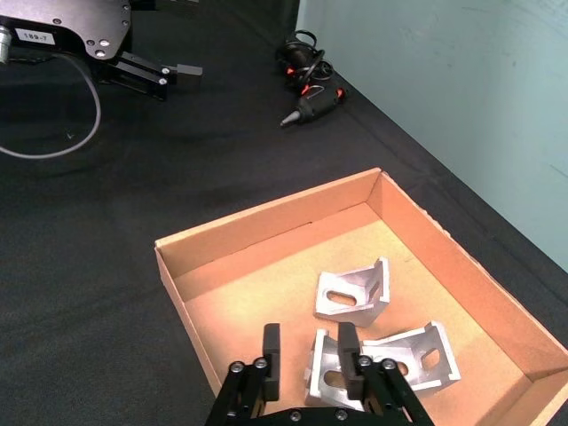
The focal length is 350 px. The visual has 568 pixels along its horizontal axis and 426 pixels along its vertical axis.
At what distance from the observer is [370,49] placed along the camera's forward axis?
0.798 meters

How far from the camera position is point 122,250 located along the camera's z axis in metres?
0.254

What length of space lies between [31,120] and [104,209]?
13.3 centimetres

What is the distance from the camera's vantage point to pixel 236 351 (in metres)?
0.221

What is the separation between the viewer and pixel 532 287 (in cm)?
30.7

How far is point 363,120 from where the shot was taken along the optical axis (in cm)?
43.5

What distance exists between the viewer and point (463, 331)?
26.3 cm

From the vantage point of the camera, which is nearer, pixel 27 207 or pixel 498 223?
pixel 27 207

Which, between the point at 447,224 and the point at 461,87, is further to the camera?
the point at 461,87

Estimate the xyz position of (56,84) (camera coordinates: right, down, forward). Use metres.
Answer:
(-0.237, -0.135, 0.362)

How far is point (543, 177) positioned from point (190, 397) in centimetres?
61.8

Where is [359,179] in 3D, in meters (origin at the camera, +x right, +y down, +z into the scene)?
(0.066, -0.029, 0.300)

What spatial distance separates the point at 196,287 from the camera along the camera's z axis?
0.800 feet

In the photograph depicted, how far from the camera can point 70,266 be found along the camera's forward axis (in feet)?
0.782

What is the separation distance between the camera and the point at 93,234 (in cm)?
25.8

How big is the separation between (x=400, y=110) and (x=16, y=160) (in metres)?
0.709

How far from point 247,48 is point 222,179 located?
10.93 inches

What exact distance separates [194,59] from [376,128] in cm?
25.2

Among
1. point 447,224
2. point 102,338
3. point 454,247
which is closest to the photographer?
point 102,338

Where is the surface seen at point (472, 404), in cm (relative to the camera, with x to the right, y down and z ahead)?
(12.4, 12.5, 22.7)

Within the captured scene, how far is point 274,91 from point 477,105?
40.4cm

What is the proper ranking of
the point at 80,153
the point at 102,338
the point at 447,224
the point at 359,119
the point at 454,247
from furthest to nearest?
the point at 359,119 → the point at 447,224 → the point at 80,153 → the point at 454,247 → the point at 102,338

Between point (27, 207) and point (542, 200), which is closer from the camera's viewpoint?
point (27, 207)
